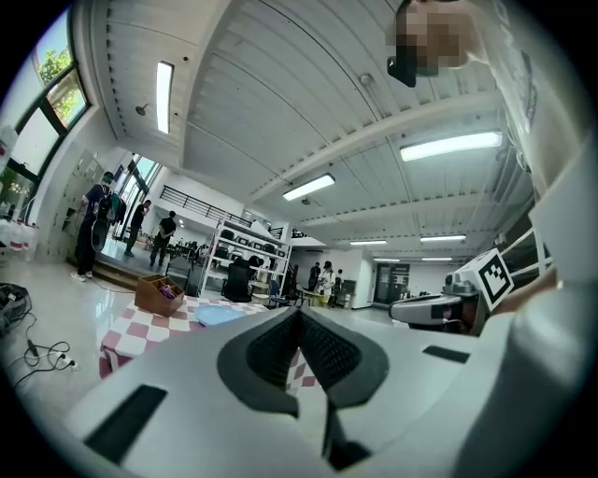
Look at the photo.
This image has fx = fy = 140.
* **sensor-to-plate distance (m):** 0.59
